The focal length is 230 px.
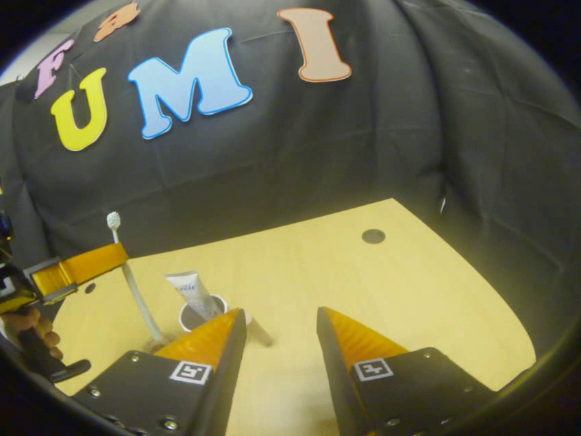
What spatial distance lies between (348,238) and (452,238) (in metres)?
0.470

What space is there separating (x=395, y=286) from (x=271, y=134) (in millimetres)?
488

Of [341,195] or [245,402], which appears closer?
[245,402]

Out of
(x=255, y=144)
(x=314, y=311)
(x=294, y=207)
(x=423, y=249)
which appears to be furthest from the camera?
(x=294, y=207)

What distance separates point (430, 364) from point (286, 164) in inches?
23.15

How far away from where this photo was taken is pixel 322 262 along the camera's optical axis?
455 mm

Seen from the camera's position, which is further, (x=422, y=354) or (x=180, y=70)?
(x=180, y=70)

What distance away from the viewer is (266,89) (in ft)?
1.590

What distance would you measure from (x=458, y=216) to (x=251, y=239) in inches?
26.92

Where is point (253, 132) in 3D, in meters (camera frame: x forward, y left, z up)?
(0.541, 0.092, 0.252)

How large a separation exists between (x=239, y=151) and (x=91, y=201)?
2.010 ft

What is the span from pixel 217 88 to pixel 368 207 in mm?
562

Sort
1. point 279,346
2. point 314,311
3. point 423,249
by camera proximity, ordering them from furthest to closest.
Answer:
1. point 423,249
2. point 314,311
3. point 279,346

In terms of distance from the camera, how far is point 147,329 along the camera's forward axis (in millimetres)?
324

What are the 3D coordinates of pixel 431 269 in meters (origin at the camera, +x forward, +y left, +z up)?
(0.375, -0.283, -0.107)

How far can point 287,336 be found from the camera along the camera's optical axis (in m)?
0.305

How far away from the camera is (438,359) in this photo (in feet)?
0.203

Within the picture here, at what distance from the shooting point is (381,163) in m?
0.633

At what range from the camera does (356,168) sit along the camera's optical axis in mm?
635

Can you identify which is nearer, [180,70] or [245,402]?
[245,402]

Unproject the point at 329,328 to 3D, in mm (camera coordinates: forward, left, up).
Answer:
(115, -24, -71)

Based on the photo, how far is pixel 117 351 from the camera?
0.853 feet

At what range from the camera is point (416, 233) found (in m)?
0.486
